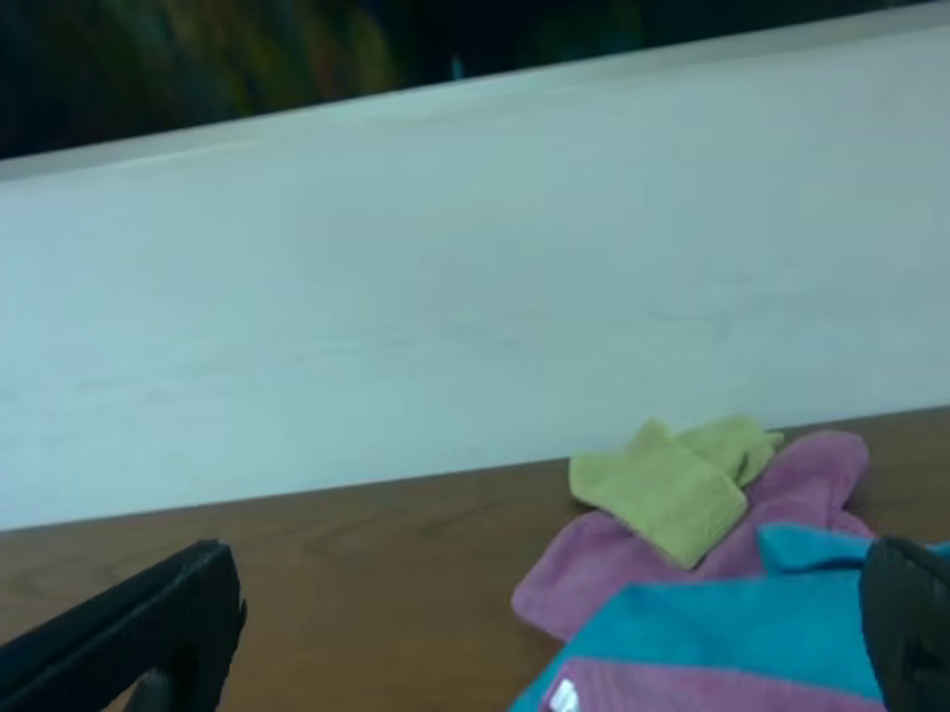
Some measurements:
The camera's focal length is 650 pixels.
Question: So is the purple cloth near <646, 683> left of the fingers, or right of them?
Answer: right

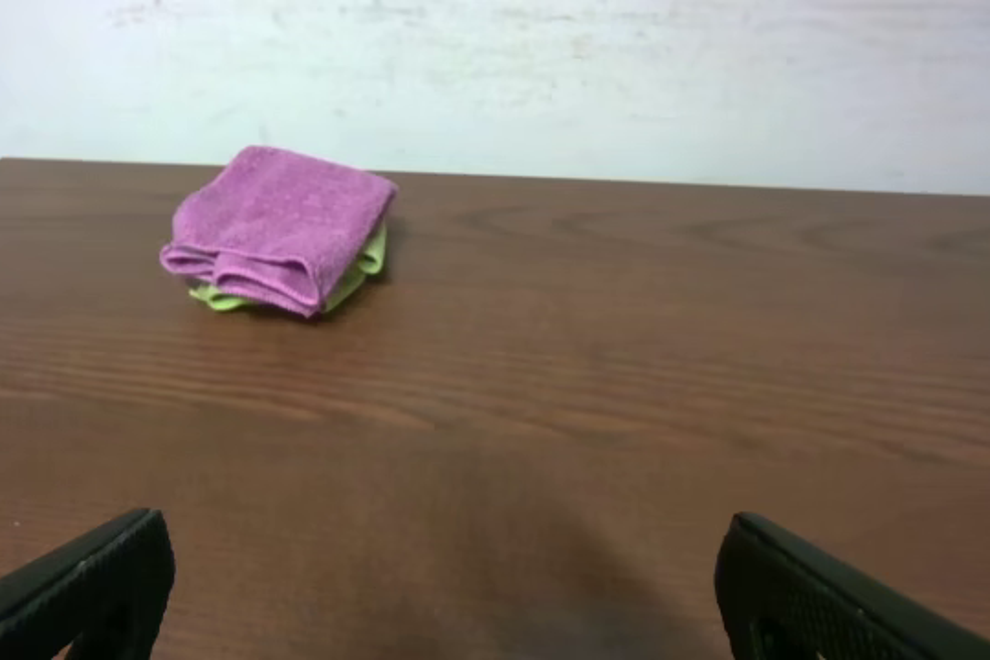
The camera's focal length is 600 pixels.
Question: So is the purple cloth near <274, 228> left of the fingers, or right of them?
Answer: left

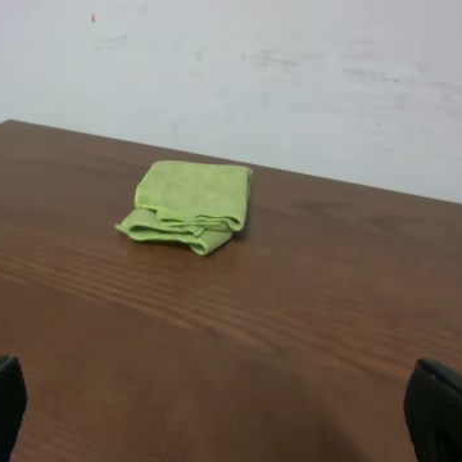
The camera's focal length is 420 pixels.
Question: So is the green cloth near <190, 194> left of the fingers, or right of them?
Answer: left

